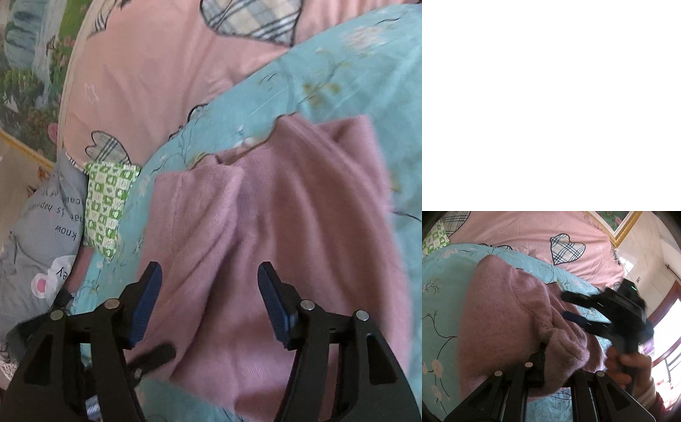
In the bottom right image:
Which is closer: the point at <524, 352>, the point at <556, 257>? point at <524, 352>
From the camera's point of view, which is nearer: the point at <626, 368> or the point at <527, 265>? point at <626, 368>
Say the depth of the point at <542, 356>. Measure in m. 0.089
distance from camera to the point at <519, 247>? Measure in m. 0.324
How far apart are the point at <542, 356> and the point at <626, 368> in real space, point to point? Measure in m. 0.116
